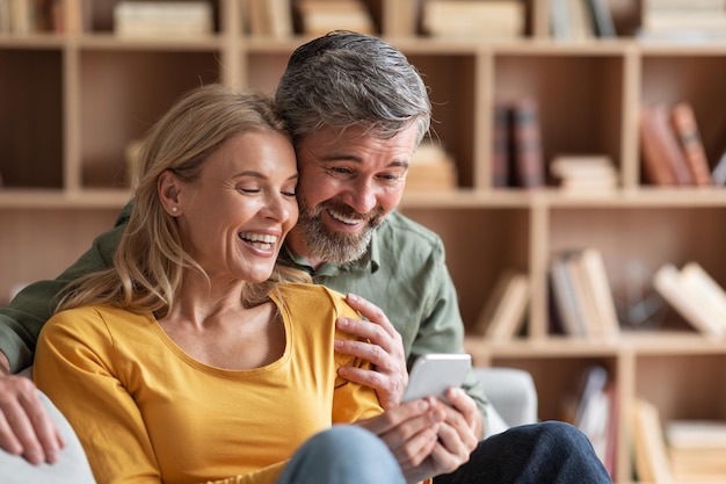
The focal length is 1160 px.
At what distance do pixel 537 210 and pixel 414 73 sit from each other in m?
1.52

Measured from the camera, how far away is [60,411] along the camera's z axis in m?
1.64

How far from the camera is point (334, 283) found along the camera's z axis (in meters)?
2.17

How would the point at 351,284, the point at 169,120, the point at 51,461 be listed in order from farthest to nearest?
1. the point at 351,284
2. the point at 169,120
3. the point at 51,461

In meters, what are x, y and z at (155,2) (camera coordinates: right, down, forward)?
(-0.62, -0.71, 3.46)

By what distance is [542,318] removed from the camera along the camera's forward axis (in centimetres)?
349

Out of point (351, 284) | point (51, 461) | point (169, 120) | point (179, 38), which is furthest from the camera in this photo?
point (179, 38)

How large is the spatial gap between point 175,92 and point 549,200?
119cm

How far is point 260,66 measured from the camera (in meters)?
3.61

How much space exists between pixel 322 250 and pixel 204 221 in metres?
0.33

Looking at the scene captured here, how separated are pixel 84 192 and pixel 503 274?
1314mm

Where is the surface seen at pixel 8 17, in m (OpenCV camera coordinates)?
(-1.02, -0.64, 3.33)

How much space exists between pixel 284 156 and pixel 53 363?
466 mm

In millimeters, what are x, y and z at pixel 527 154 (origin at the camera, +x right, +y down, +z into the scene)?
(493, -261, 3482)

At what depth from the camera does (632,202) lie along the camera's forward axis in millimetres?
3502

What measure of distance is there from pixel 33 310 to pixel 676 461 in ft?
7.61

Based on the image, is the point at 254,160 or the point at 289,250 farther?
the point at 289,250

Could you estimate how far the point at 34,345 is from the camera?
1889mm

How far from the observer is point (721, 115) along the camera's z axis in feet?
12.3

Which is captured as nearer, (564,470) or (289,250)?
(564,470)

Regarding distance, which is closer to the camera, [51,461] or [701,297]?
[51,461]

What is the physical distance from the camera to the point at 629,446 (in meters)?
3.59

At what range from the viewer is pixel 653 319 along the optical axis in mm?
3756
